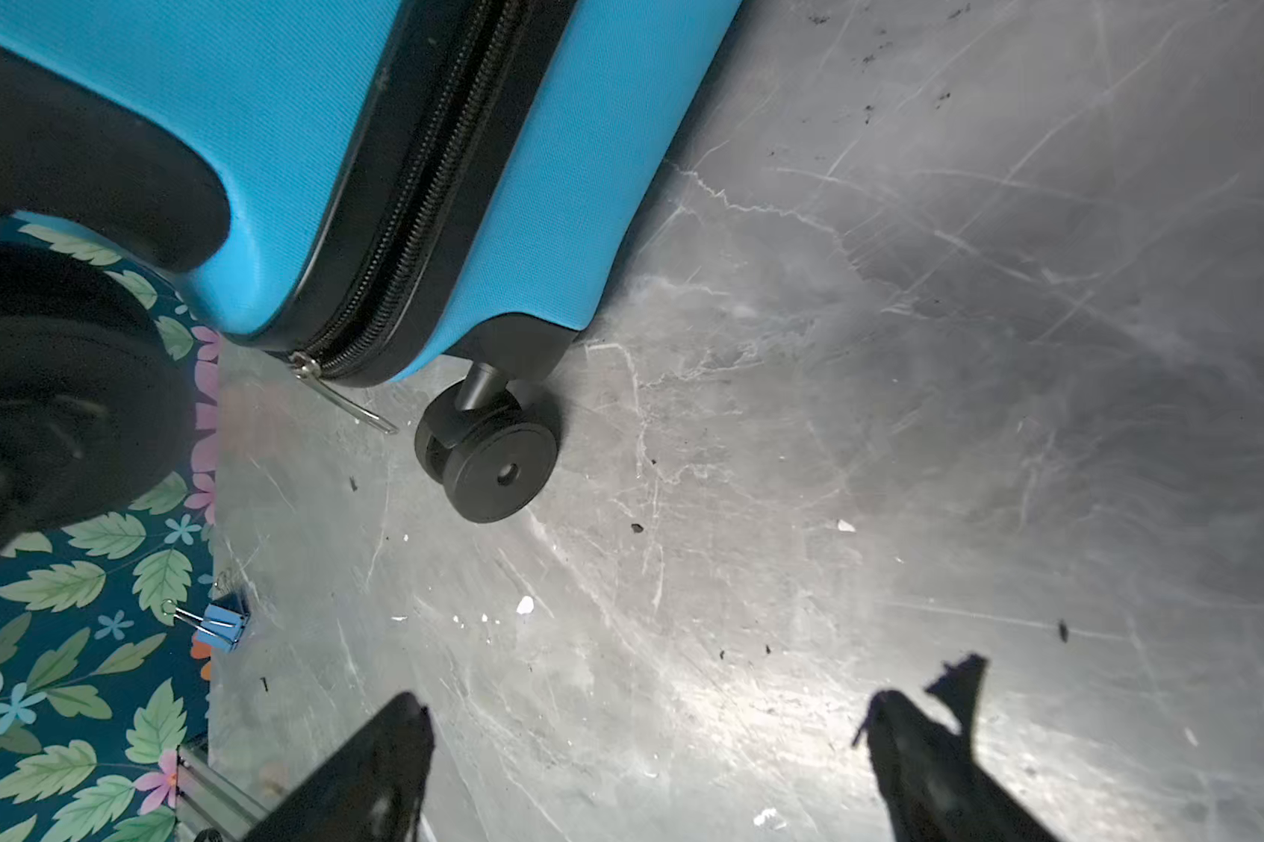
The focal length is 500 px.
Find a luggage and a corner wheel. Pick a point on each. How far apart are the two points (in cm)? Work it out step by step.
Luggage: pixel (375, 169), depth ≈ 13.2 cm
Corner wheel: pixel (484, 449), depth ≈ 23.0 cm
Difference in the image plane ≈ 7.3 cm
Depth difference = 23.0 - 13.2 = 9.8 cm
Total distance = √(difference in the image plane² + depth difference²) = √(7.3² + 9.8²) = 12.2 cm
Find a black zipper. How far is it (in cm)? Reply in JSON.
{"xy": [355, 334], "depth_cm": 15.4}
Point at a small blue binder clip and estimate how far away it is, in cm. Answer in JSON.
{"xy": [220, 623], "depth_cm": 47.7}
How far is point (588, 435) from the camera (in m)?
0.259
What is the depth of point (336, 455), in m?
0.405
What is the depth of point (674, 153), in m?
0.239
